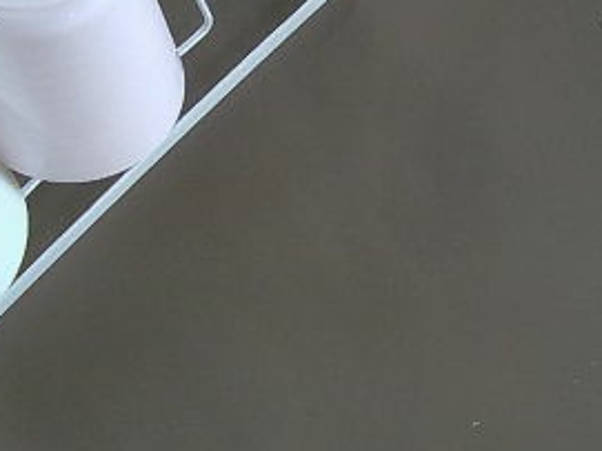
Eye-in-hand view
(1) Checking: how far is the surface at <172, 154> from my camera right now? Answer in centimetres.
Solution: 45.5 centimetres.
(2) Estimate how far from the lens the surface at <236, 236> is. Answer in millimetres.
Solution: 448 millimetres.
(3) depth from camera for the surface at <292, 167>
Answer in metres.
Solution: 0.452 metres.
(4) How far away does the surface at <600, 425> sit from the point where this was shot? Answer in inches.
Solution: 16.8 inches.
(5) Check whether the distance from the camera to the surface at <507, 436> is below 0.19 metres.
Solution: Nope.
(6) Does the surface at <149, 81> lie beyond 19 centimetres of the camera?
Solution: Yep.
